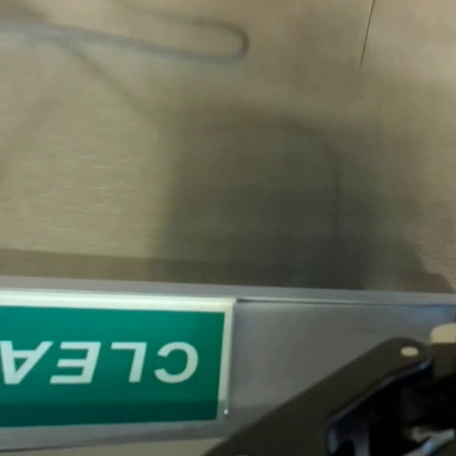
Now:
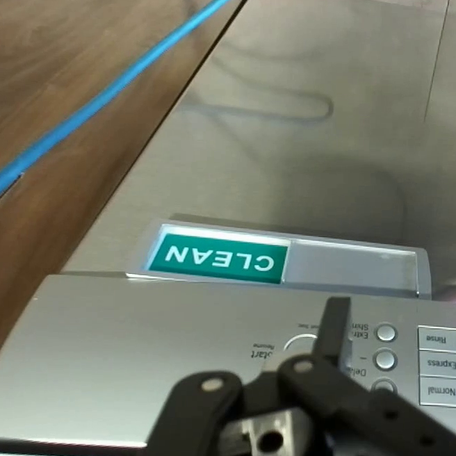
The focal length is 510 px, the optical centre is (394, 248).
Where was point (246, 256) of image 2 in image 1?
[134, 349]
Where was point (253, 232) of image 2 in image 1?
[146, 287]
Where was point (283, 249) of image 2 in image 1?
[217, 321]
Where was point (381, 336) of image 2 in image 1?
out of view
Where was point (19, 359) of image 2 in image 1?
out of view
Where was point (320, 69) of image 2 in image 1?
out of view
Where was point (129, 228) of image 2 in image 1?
out of view
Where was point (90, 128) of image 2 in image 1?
out of view
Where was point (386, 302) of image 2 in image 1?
hidden
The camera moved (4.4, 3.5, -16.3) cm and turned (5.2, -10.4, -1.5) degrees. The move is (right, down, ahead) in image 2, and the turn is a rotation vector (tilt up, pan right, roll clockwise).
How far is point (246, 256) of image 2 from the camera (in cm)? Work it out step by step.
In image 1: (134, 349)
Lens distortion: small
Corrected for the turn = (134, 349) rotated by (-5.2, 10.4, 1.5) degrees = (235, 384)
Disparity in y = 384 - 256 = 128 px
Pixels from centre = 384 - 248 = 136 px
Depth = (focal length * move down - pixels from centre * move ahead) / disparity = (510 * 3.5 - 136 * (-16.3)) / 128 = (1785 - (-2216.8)) / 128 = 4001.8 / 128 = 31.3 cm
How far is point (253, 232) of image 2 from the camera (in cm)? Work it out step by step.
In image 1: (146, 287)
Lens distortion: small
Corrected for the turn = (146, 287) rotated by (-5.2, 10.4, 1.5) degrees = (249, 325)
Disparity in y = 325 - 232 = 93 px
Pixels from centre = 325 - 248 = 77 px
Depth = (focal length * move down - pixels from centre * move ahead) / disparity = (510 * 3.5 - 77 * (-16.3)) / 93 = (1785 - (-1255.1)) / 93 = 3040.1 / 93 = 32.7 cm
